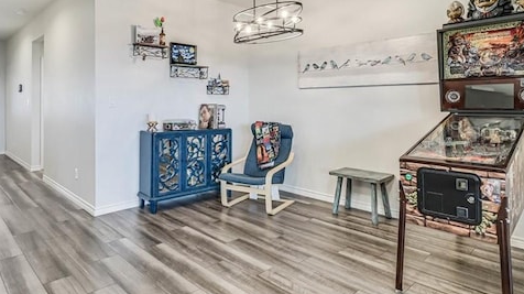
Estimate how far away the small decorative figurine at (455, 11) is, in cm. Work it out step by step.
Endpoints: (455, 0), (455, 23)
True size ≈ 18.8 cm
Size in pixels = 23 − 0 = 23 px
Focal length ≈ 340 px
Depth = focal length × true size ÷ size in pixels = 340 × 18.8 ÷ 23 = 277.9 cm
